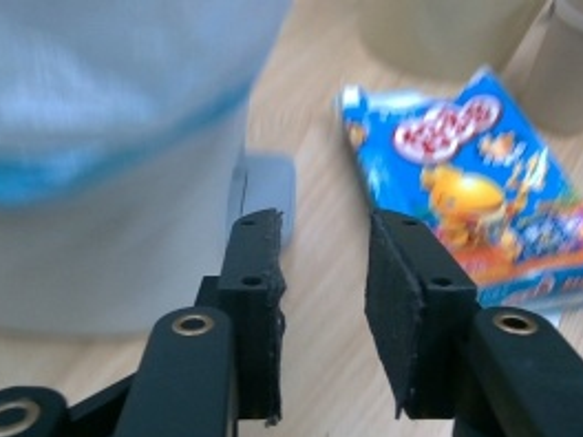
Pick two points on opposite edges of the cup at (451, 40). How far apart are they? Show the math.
Physical span ≈ 12.3 cm
Opposite edges: (363, 40), (520, 40)
Apparent span = 520 - 363 = 157 px
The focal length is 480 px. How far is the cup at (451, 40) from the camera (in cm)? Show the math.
Distance from the camera = focal length × physical span / apparent span = 480 × 12.3 / 157 = 37.6 cm
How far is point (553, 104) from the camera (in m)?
0.344
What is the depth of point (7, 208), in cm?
15.0
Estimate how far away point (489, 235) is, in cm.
25.6
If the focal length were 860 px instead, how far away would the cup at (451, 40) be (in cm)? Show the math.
Distance from the camera = focal length × physical span / apparent span = 860 × 12.3 / 157 = 67.4 cm
